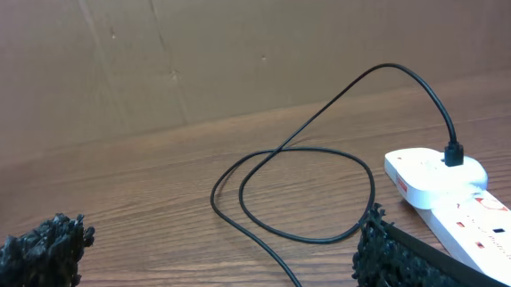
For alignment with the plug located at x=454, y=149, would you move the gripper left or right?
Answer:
The plug located at x=454, y=149? right.
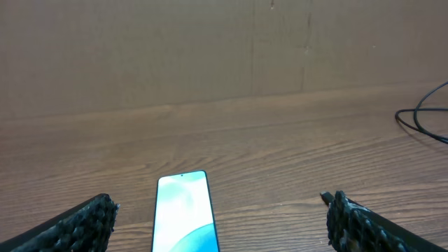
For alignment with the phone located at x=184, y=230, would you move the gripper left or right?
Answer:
The phone located at x=184, y=230? left.
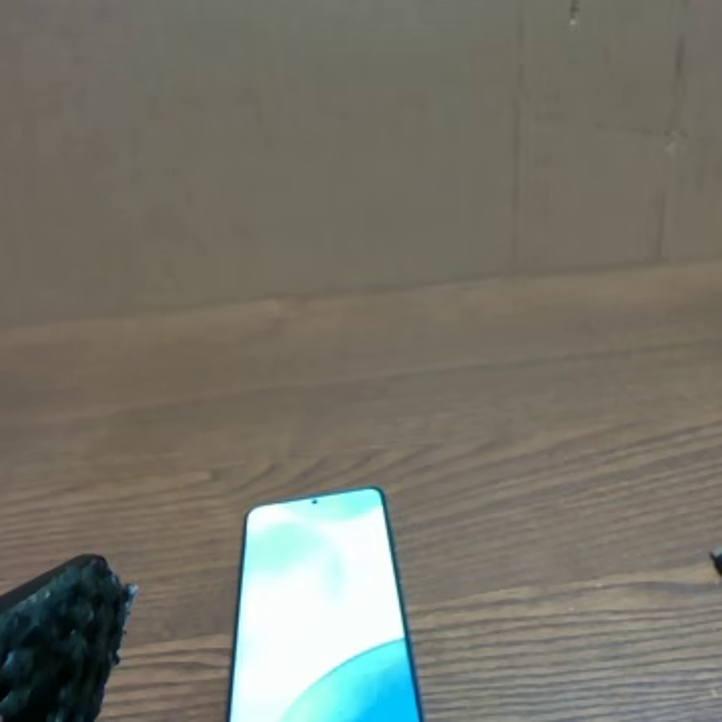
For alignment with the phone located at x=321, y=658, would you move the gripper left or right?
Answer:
The phone located at x=321, y=658? left.
